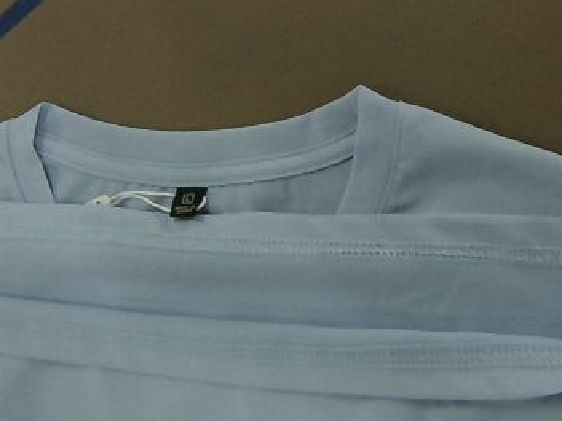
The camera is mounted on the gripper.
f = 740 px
Looking at pixel x=190, y=321 and pixel x=500, y=251, what sits nearer the lens is pixel x=500, y=251.
Measured from the camera, pixel x=138, y=165 is thirty-five centimetres away.
The distance between the camera and pixel x=336, y=180 comes out to thirty-one centimetres.
Pixel x=146, y=243 lies at roughly thirty-five centimetres from the camera.
The direct distance between pixel x=138, y=165 and pixel x=336, y=180 works out to ten centimetres.
The estimated depth of pixel x=288, y=163 from the camera is thirty-two centimetres.
Along the camera's viewing axis, pixel x=110, y=340 is thirty-six centimetres out.
